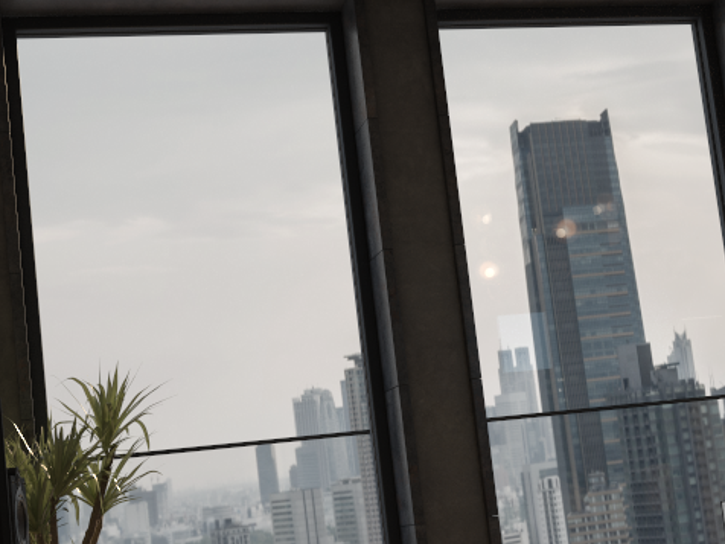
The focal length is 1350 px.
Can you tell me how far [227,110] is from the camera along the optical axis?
618 centimetres

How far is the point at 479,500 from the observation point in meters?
5.80

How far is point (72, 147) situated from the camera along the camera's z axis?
19.6 ft

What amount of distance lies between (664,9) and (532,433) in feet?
7.36

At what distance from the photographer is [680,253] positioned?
21.5 feet

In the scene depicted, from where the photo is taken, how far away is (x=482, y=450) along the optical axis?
19.1ft

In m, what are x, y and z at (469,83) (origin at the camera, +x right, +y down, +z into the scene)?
(0.51, -0.90, 6.48)

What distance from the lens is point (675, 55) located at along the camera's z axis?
22.2ft

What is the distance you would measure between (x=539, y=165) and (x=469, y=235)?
1.67ft

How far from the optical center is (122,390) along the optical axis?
16.2 feet

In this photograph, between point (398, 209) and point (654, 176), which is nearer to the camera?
point (398, 209)

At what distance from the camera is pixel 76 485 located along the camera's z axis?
4779 mm

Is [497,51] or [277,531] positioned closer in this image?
[277,531]

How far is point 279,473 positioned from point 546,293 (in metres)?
1.53

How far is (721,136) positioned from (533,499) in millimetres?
2054

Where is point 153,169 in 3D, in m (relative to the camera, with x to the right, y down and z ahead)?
(-0.93, -0.45, 6.05)

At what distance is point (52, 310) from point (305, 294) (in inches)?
43.8

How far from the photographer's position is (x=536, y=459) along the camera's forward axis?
20.3ft

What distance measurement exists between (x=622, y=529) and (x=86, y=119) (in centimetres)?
308

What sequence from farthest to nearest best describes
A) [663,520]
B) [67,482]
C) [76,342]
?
[663,520], [76,342], [67,482]

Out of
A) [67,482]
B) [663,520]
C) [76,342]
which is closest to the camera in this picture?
[67,482]

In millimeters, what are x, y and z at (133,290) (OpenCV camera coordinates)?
(-1004, 83, 5923)

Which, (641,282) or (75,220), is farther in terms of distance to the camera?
(641,282)
